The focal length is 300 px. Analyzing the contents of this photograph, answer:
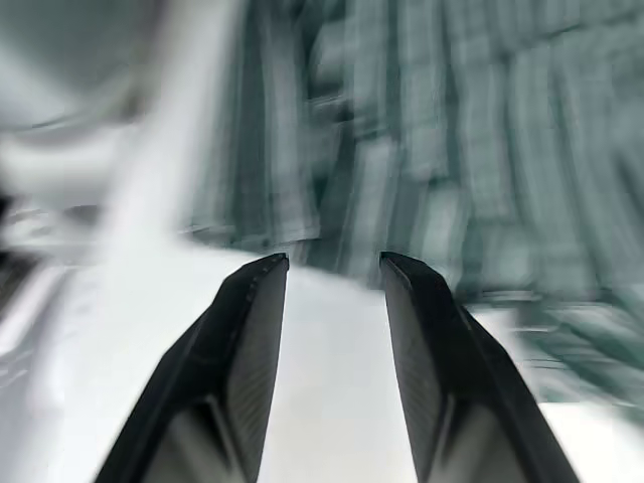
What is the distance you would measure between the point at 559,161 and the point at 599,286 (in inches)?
3.23

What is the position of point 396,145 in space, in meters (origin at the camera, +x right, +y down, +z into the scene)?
(0.049, -0.073, 0.202)

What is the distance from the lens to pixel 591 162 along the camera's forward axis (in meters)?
0.192

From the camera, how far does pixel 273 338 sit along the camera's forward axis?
0.079 metres

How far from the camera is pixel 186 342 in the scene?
0.195 ft

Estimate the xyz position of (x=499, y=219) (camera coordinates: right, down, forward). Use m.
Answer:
(0.109, -0.022, 0.188)

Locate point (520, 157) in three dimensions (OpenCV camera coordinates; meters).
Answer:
(0.128, -0.064, 0.199)

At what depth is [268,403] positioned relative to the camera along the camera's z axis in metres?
0.076

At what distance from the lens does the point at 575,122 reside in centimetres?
20.2

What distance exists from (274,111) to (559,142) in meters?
0.191

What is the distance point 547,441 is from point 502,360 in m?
0.014

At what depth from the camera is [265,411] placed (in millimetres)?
73

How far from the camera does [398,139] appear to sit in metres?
0.204

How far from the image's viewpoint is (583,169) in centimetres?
19.2

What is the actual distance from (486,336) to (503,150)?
0.605ft

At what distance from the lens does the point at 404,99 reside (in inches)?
8.40
